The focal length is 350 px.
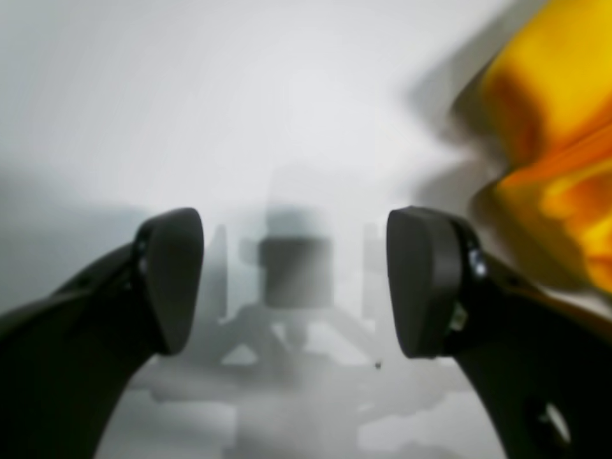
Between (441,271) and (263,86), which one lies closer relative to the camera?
(441,271)

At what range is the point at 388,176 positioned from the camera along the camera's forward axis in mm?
149

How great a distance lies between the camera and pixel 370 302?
0.162m

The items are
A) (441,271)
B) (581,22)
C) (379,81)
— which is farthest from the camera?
(379,81)

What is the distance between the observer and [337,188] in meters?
0.152

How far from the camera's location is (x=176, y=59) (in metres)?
0.145

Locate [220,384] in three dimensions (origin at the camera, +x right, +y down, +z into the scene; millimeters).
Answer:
(-44, 80, 177)

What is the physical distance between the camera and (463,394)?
17.1 cm

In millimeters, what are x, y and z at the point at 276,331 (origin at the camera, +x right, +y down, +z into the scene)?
(-14, 50, 169)

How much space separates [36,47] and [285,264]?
145 mm

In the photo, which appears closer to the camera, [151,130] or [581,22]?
[581,22]

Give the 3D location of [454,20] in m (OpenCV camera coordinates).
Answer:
(0.058, -0.081, 0.135)

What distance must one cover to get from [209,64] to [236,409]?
0.168 metres

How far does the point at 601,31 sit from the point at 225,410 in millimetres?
216

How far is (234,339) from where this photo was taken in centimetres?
17.1

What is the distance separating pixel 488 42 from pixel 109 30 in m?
0.154

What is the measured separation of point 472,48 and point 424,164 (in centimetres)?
4.7

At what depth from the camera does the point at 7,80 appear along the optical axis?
0.152m

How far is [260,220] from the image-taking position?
6.17 inches

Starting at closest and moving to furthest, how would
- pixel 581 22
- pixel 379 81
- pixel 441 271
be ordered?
pixel 441 271 < pixel 581 22 < pixel 379 81

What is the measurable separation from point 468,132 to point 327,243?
0.246 ft

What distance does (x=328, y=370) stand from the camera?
0.172m

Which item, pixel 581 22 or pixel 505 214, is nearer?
pixel 581 22
